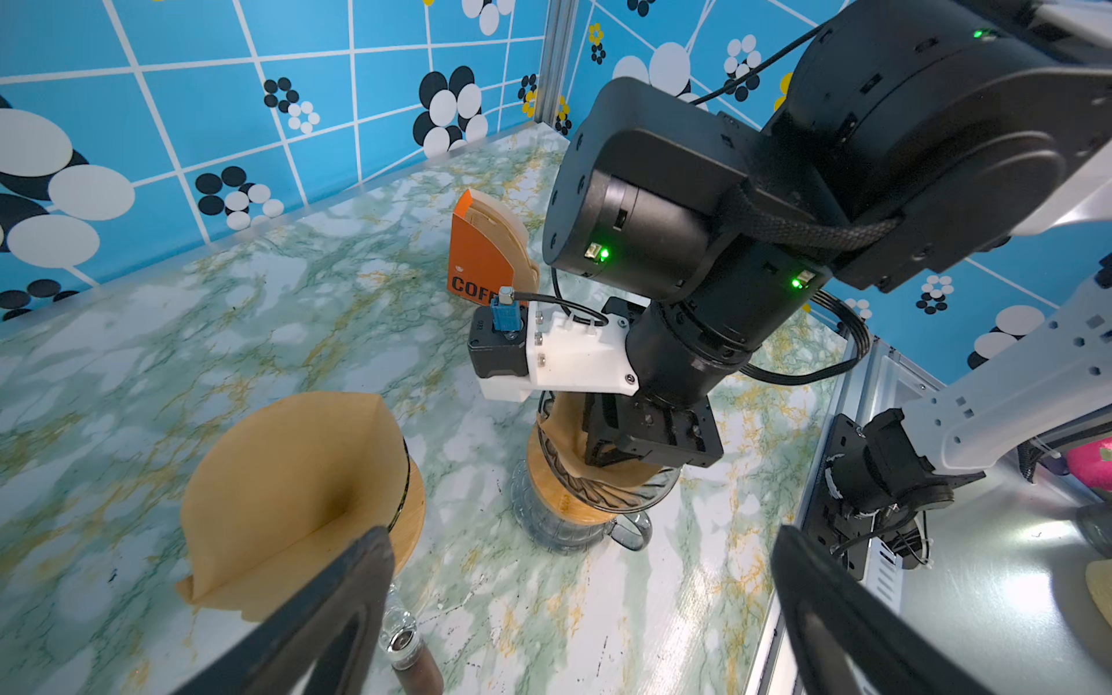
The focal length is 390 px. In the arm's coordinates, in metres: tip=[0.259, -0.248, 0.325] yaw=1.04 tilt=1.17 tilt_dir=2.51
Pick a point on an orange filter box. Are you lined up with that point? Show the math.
Orange filter box: at (478, 252)
Going straight down, the gripper lands at: (487, 633)
Gap right in the picture ≈ -0.063 m
Gap up in the picture ≈ 0.328 m
Picture right, in the arm's axes = (cos(yaw), sin(yaw)) = (cos(1.04), sin(1.04)) = (0.506, 0.862)
Picture up, in the arm's axes = (-sin(yaw), cos(yaw)) = (-0.862, 0.506)
Move = gap right × picture right + gap up × picture up = -0.063 × (0.506, 0.862) + 0.328 × (-0.862, 0.506) = (-0.315, 0.112) m
Goal = tip + move = (0.259, -0.248) + (-0.315, 0.112) = (-0.056, -0.136) m
Distance to move = √((-0.315)² + 0.112²) = 0.334 m
Lined up (within 0.02 m)? 0.334 ≥ 0.02, so no
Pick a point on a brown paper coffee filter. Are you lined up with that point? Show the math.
Brown paper coffee filter: at (562, 420)
Going straight down, the gripper lands at: (487, 633)
Gap right in the picture ≈ 0.025 m
Gap up in the picture ≈ 0.100 m
Picture right, in the arm's axes = (cos(yaw), sin(yaw)) = (cos(1.04), sin(1.04)) = (0.506, 0.862)
Picture up, in the arm's axes = (-sin(yaw), cos(yaw)) = (-0.862, 0.506)
Move = gap right × picture right + gap up × picture up = 0.025 × (0.506, 0.862) + 0.100 × (-0.862, 0.506) = (-0.074, 0.072) m
Goal = tip + move = (0.259, -0.248) + (-0.074, 0.072) = (0.185, -0.176) m
Distance to move = √((-0.074)² + 0.072²) = 0.103 m
Lined up (within 0.02 m)? 0.103 ≥ 0.02, so no
